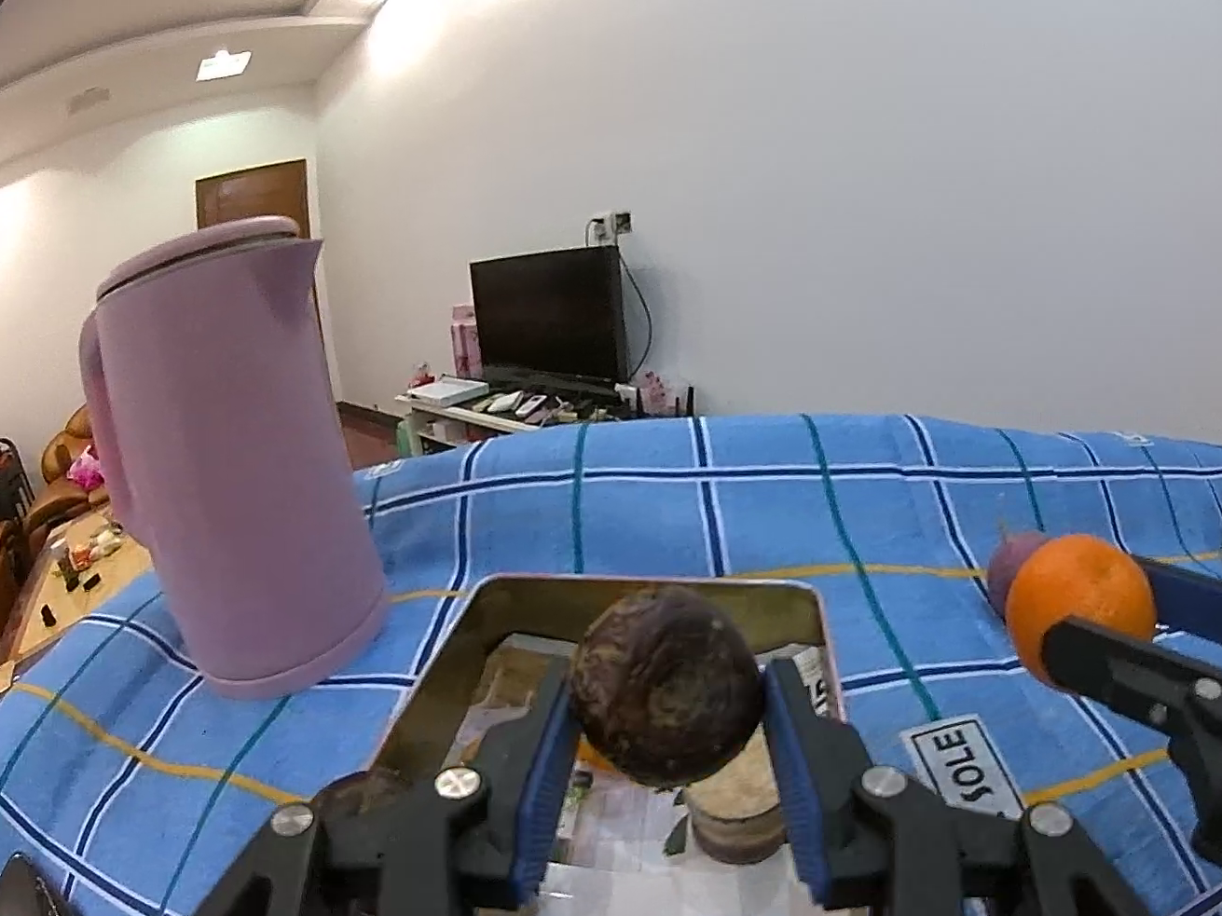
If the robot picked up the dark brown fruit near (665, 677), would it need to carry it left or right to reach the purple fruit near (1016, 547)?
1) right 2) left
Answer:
1) right
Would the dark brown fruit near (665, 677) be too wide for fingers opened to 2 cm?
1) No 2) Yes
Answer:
2) Yes
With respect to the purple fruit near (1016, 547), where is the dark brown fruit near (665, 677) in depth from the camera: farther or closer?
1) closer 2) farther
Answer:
1) closer
